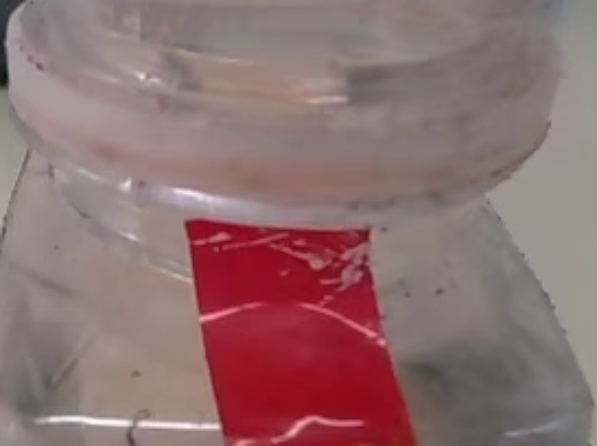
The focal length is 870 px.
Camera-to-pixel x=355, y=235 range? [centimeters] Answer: 6.5
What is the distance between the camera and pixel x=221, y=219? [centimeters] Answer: 6.4
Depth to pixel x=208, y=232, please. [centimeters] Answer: 6.4
